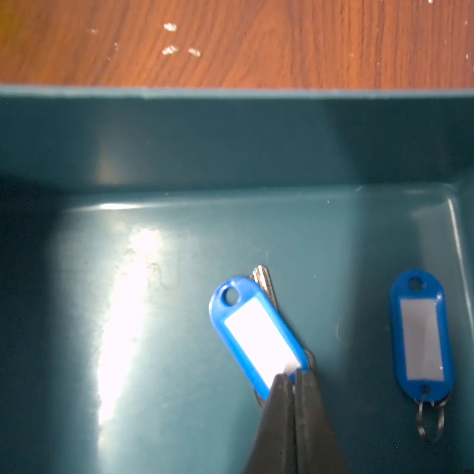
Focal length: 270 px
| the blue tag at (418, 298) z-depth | 11.0 cm |
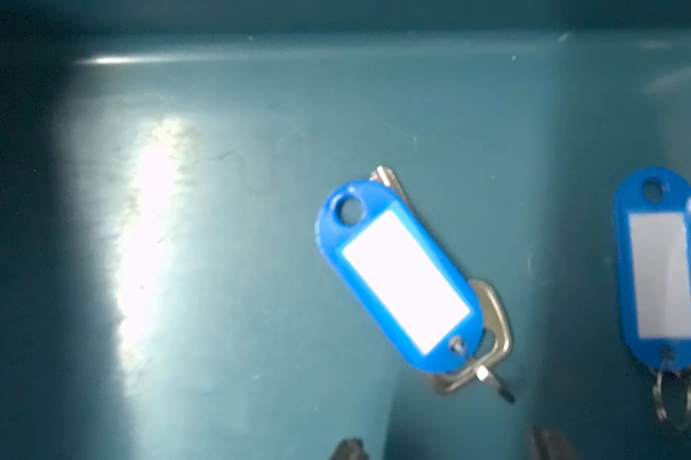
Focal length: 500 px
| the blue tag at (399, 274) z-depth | 11.2 cm |
